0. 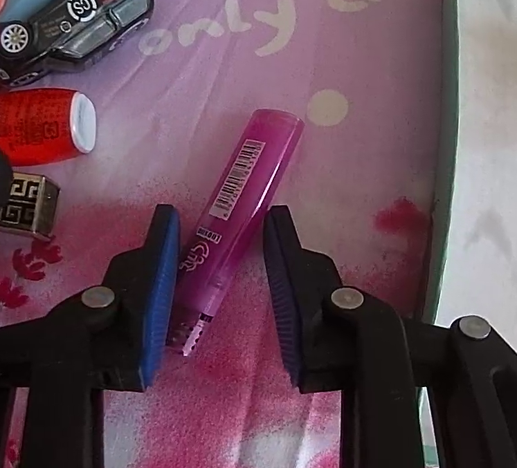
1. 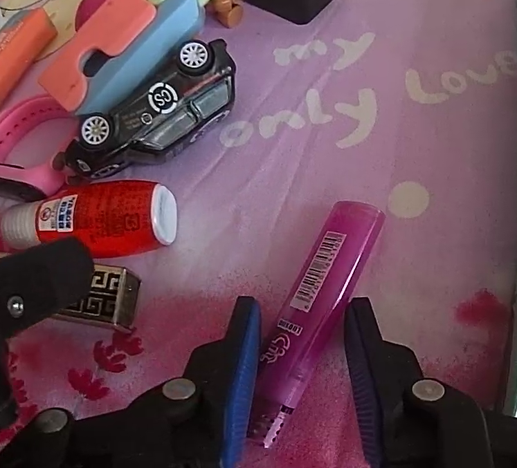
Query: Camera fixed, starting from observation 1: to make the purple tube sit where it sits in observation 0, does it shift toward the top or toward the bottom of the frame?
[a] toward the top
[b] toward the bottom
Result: a
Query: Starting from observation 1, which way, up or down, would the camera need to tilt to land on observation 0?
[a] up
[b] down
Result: b
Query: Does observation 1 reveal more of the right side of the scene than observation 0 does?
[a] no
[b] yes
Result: a
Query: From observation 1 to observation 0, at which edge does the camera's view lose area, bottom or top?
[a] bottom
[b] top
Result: b
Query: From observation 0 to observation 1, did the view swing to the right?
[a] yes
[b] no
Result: b
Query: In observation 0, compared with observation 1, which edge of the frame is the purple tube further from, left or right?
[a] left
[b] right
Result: b
